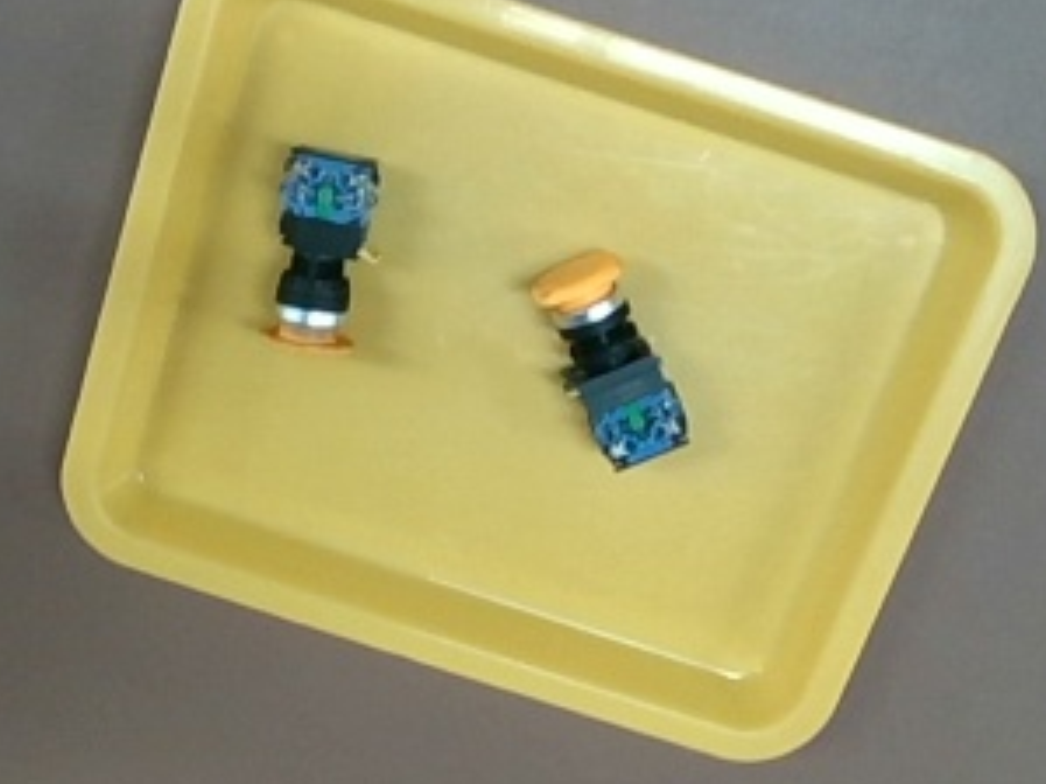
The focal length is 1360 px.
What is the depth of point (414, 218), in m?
0.55
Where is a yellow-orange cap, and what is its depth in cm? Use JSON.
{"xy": [575, 285], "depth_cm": 51.4}
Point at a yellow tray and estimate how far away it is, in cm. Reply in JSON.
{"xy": [411, 495], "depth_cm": 57.4}
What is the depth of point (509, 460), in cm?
56.6
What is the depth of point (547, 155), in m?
0.54
